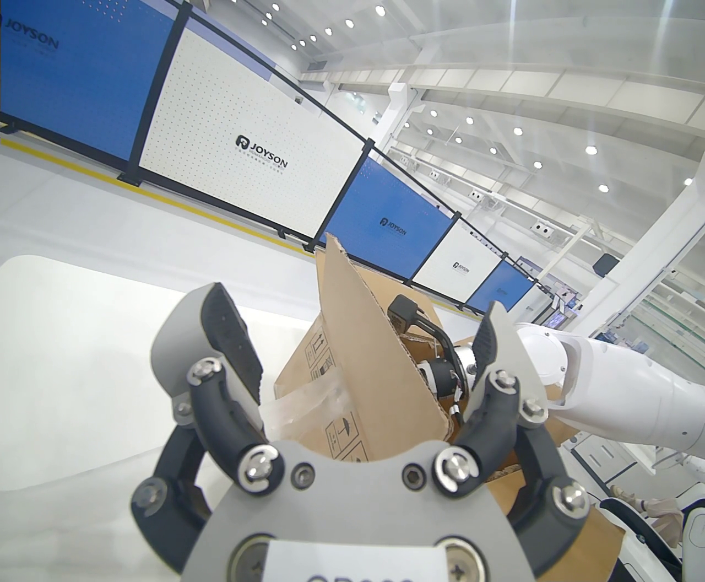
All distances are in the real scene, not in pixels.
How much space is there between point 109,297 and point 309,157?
2084mm

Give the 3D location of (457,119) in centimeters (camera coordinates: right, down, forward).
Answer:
(334.0, -591.2, 881.1)

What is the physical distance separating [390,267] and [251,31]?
9.55 meters

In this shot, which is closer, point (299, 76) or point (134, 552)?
point (134, 552)

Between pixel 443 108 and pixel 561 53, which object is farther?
pixel 443 108

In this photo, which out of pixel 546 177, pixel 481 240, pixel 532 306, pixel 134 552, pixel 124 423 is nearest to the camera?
pixel 134 552

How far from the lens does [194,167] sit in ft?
6.17

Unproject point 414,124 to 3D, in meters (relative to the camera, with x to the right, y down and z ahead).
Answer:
(2.023, -6.213, 9.599)

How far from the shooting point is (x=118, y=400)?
0.29 metres

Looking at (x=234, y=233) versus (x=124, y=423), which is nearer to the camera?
(x=124, y=423)

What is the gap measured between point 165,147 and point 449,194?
8.87 meters

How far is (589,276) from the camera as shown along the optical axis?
686.2 centimetres

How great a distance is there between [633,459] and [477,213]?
27.493 ft

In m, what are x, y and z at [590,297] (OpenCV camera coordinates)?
(5.247, 0.136, 5.750)

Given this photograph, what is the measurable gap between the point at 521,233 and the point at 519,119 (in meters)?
3.39

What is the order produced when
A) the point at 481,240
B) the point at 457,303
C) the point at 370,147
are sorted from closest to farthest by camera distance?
the point at 370,147 → the point at 481,240 → the point at 457,303

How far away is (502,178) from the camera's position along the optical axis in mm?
8909

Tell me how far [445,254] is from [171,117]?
304.2 cm

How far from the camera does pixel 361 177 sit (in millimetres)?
2412

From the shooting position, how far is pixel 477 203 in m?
8.69

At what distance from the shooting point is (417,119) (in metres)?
9.55

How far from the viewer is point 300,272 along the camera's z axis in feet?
7.14

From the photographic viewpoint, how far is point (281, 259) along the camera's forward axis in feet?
7.08
